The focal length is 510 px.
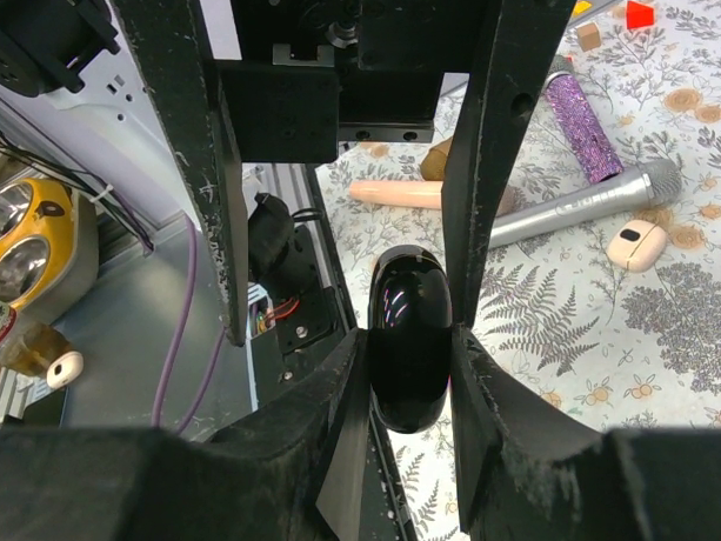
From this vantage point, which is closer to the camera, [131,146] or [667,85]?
[131,146]

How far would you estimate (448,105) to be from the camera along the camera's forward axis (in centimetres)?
75.5

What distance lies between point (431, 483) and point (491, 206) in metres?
0.359

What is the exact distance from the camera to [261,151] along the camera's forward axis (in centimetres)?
20.4

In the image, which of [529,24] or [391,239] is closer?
[529,24]

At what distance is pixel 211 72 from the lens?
0.489ft

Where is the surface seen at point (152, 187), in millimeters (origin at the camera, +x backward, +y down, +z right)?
(-875, -136, -340)

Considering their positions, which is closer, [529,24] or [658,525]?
[658,525]

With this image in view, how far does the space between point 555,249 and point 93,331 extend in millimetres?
704

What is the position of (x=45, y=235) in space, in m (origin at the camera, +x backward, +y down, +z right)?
(-0.931, -0.060, -0.540)

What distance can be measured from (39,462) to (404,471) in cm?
47.3

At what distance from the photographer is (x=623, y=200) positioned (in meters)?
0.491

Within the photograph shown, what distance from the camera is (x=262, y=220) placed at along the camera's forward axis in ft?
1.869

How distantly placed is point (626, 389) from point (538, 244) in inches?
7.39

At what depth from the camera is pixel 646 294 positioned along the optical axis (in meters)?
0.455

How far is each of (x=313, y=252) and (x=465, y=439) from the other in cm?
59.9

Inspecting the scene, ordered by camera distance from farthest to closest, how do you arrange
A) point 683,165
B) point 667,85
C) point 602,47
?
point 602,47
point 667,85
point 683,165

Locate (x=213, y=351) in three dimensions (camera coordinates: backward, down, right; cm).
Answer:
(-68.2, 10.5, -18.9)

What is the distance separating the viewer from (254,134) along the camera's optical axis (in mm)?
197

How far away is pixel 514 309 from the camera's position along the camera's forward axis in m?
0.511

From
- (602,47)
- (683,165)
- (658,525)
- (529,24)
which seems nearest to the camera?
(658,525)

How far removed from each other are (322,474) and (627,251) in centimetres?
47.7

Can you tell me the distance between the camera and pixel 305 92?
7.11 inches
